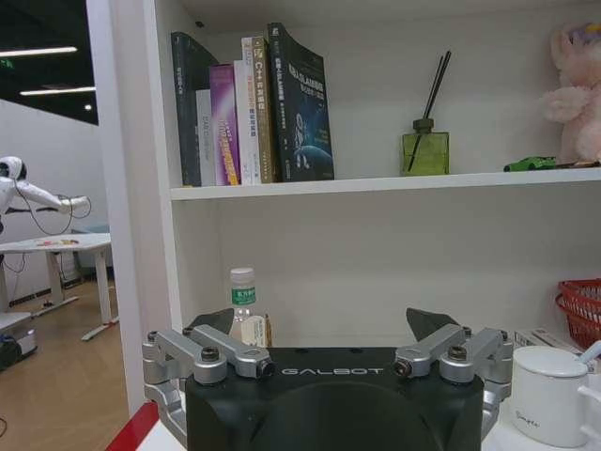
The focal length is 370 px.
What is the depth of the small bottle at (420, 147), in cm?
73.2
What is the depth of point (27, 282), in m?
4.11
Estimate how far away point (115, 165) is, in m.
0.84
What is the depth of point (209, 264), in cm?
76.1
